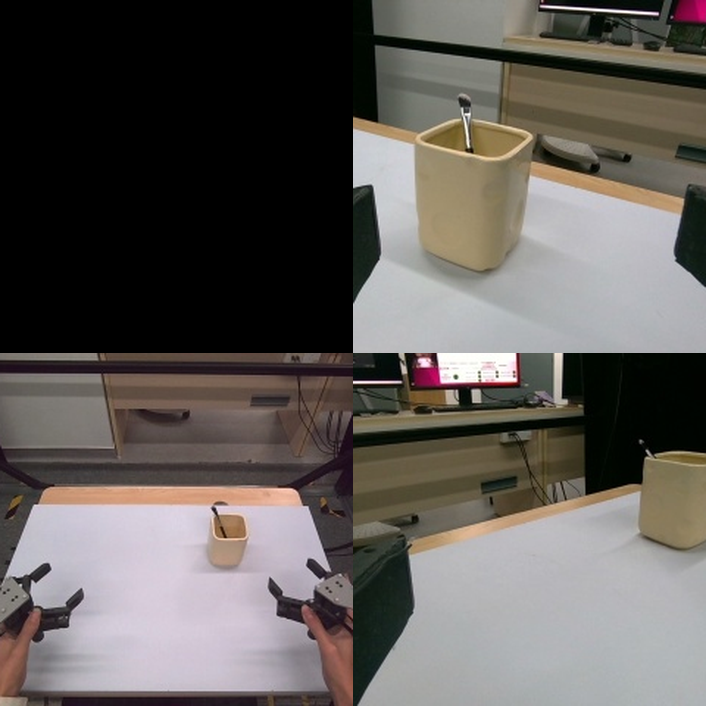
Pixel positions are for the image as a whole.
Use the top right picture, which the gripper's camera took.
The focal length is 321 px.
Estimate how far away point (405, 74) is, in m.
1.729
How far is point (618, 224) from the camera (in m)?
0.355
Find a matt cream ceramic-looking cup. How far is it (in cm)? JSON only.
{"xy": [474, 194], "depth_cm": 23.2}
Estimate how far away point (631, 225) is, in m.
0.355
